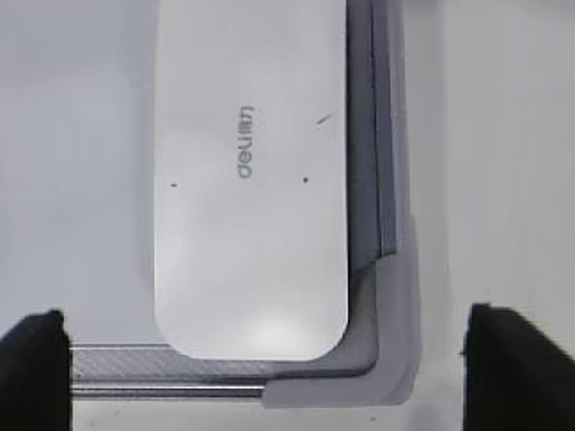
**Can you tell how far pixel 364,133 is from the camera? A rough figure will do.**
about 30 cm

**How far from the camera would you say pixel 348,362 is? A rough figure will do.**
about 29 cm

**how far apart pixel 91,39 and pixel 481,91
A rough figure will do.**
about 15 cm

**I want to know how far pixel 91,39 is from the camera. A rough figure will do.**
about 33 cm

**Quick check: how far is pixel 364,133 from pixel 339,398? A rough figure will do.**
about 9 cm

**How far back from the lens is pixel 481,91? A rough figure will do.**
about 31 cm

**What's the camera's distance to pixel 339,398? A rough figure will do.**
about 29 cm

